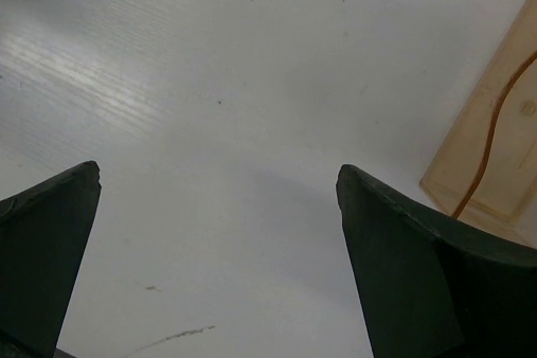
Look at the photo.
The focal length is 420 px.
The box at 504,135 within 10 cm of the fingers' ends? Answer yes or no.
No

